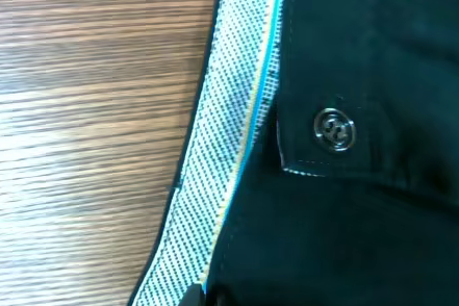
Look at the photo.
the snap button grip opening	1.6 centimeters
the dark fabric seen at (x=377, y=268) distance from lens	12.6 centimeters
